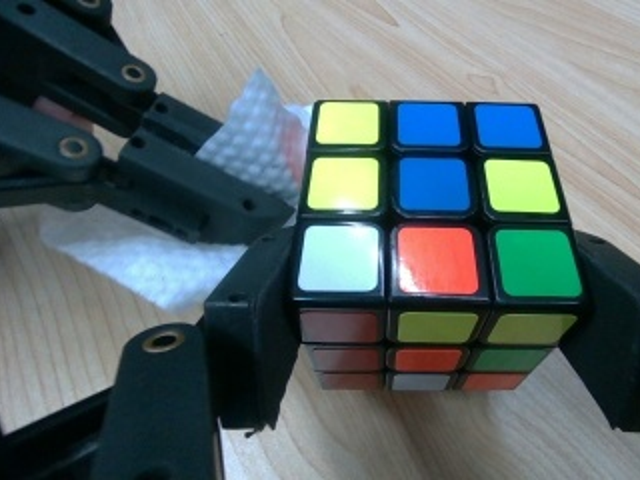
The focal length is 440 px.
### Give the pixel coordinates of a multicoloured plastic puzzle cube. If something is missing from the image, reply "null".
(x=431, y=213)

